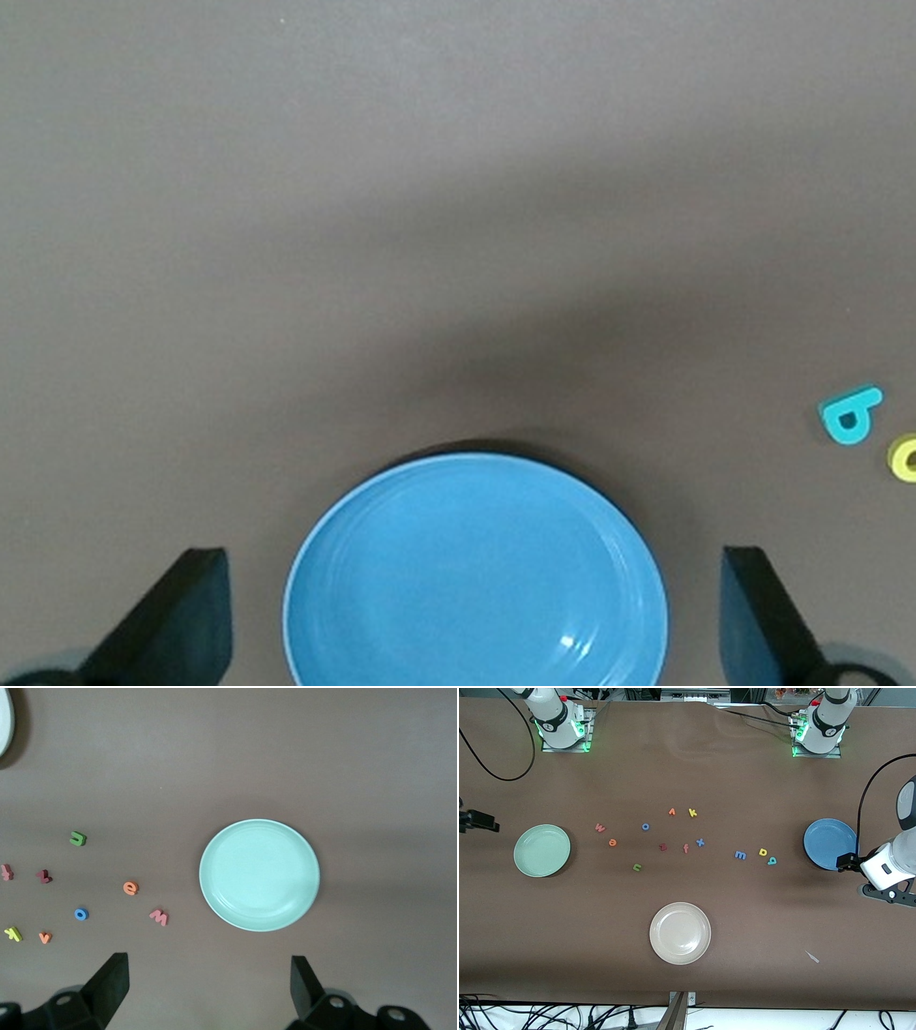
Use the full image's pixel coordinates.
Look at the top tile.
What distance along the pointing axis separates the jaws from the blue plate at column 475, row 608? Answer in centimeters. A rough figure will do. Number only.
27
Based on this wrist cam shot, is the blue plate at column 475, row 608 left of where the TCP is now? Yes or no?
yes
